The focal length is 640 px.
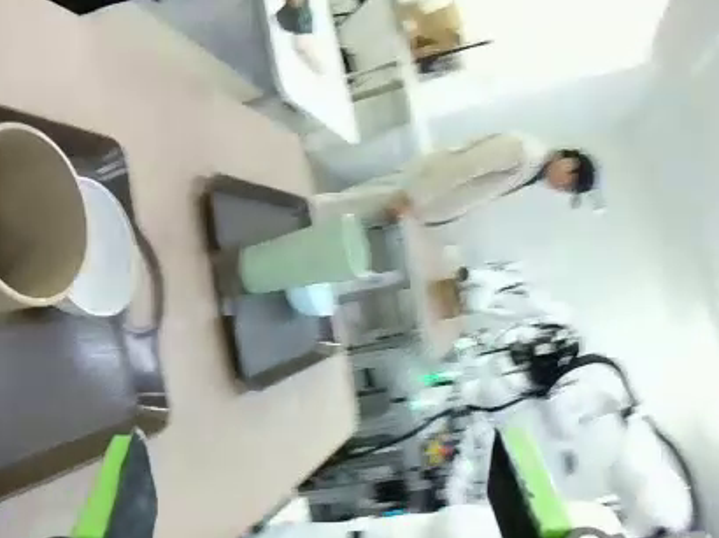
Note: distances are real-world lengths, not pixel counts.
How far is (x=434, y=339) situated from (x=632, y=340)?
2.966 metres

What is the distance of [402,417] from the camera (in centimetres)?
254.9

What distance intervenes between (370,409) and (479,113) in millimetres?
3031

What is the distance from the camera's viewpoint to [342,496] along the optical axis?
259.0 cm

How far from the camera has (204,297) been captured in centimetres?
74.6

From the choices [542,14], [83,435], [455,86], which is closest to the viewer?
[83,435]

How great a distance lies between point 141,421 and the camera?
1.811ft

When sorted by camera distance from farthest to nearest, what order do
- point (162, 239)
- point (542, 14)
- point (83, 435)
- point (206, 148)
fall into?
1. point (542, 14)
2. point (206, 148)
3. point (162, 239)
4. point (83, 435)

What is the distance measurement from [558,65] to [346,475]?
3448 millimetres

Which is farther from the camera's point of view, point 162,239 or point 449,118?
point 449,118

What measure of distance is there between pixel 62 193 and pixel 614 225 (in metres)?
5.106

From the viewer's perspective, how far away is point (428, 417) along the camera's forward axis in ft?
8.403

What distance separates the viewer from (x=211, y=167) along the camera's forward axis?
835 mm

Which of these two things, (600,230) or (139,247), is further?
(600,230)

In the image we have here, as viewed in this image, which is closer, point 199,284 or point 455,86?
point 199,284

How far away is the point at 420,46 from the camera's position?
436.3 centimetres

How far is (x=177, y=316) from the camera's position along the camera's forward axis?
683mm

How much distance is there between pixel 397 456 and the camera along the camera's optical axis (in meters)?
2.621

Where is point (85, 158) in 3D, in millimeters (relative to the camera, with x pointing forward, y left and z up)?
(560, 261, 104)

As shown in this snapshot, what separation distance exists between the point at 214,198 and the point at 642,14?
4.356m

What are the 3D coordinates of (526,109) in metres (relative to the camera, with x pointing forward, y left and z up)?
(4.740, -1.305, 1.243)

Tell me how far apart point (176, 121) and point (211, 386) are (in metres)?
0.328

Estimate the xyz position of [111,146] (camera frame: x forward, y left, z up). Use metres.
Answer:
(0.576, 0.240, 0.118)
